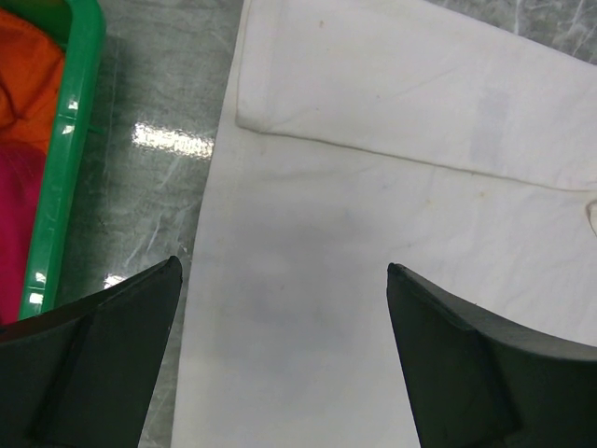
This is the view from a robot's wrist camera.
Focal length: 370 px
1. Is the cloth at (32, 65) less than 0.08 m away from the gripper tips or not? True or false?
false
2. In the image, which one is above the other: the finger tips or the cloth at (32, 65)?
the cloth at (32, 65)
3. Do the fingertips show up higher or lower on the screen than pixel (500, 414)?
higher
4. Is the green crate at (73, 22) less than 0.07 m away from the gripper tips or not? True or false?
false
